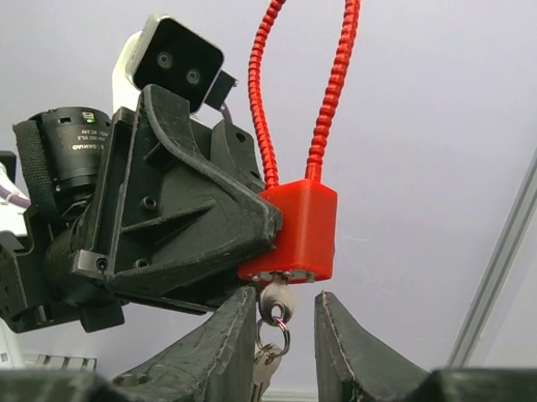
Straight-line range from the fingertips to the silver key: 0.021 m.
